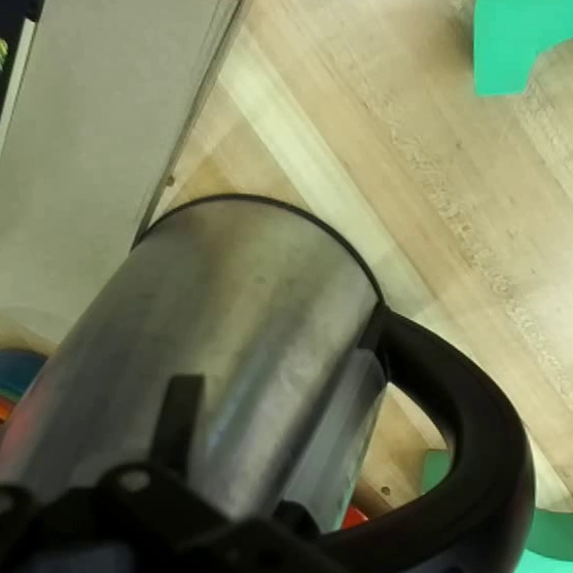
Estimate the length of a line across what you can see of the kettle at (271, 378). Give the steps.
True span ≈ 18.8 cm
Opposite edges: (72, 329), (526, 441)
Apparent span = √((526 - 72)² + (441 - 329)²) = 468 px
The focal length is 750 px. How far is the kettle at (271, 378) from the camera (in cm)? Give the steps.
Distance from the camera = focal length · true span / apparent span = 750 · 18.8 / 468 = 30.1 cm
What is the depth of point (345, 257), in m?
0.38
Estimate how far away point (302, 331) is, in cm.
31.8
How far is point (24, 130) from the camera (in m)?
0.39
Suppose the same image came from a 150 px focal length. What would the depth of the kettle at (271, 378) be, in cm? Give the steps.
Distance from the camera = focal length · true span / apparent span = 150 · 18.8 / 468 = 6.0 cm
